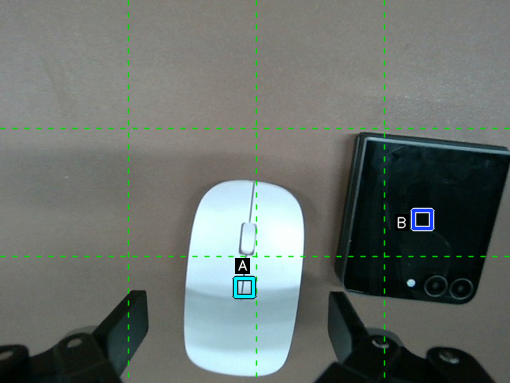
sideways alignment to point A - 0.4 centimeters to the right
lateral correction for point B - right
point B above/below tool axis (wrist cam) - 5.2 centimeters up
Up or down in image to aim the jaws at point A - up
